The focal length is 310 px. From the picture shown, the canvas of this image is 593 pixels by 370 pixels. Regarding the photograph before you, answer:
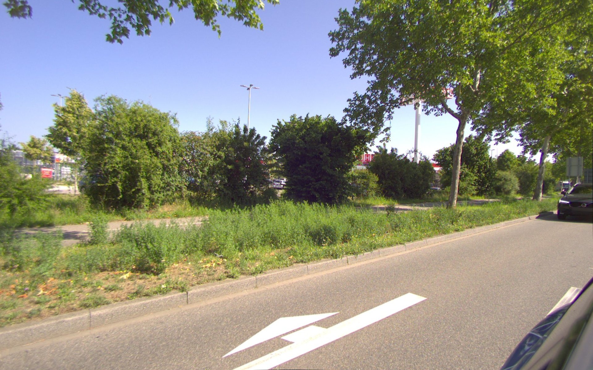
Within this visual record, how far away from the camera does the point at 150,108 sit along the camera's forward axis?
1079 centimetres

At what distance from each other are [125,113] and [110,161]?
208 centimetres

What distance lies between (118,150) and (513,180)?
4485 cm

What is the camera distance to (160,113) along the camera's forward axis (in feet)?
36.7

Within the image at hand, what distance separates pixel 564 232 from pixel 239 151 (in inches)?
480

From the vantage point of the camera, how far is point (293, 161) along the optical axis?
57.2ft

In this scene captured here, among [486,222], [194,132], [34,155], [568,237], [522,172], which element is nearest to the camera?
[568,237]

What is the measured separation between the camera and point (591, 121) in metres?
20.0

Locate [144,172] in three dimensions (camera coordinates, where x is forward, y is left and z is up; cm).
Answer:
(1079, 520, 30)

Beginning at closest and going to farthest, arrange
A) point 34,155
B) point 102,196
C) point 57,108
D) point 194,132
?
1. point 102,196
2. point 194,132
3. point 57,108
4. point 34,155

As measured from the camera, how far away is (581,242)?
809 centimetres

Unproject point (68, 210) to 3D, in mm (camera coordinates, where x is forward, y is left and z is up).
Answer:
(10029, 7327, -910)

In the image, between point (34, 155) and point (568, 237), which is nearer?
point (568, 237)

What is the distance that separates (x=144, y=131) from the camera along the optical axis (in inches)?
432

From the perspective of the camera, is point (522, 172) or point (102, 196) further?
point (522, 172)

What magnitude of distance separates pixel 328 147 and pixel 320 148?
151 centimetres

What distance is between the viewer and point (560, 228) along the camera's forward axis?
34.9 ft

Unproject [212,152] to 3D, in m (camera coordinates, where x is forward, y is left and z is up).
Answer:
(13.50, 3.52, 1.24)

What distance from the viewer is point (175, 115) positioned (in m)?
12.3

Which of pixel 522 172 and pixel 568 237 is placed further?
pixel 522 172

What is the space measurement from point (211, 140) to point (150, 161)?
4.11 meters

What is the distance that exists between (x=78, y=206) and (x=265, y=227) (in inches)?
314

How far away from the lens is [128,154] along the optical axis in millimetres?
10708
